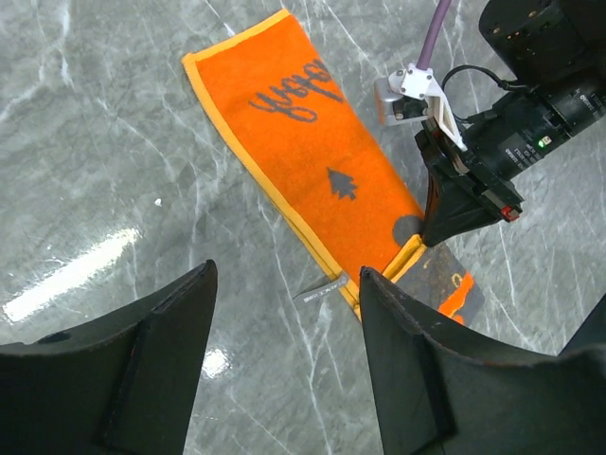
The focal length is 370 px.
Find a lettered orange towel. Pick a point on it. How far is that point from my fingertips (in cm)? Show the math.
Where the fingertips would meet: at (286, 274), depth ~ 14.9 cm
Lettered orange towel: at (266, 89), depth ~ 34.2 cm
Ahead = object depth - fingertip depth = 34.2 - 14.9 = 19.3 cm
Right of the fingertips ~ -2.7 cm
Down from the fingertips ~ -14.7 cm
Straight-line distance = sqrt(ahead**2 + right**2 + down**2) = sqrt(19.3**2 + (-2.7)**2 + (-14.7)**2) = 24.4 cm
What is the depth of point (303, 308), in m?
0.349
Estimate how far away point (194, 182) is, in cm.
31.6
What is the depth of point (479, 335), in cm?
8.3
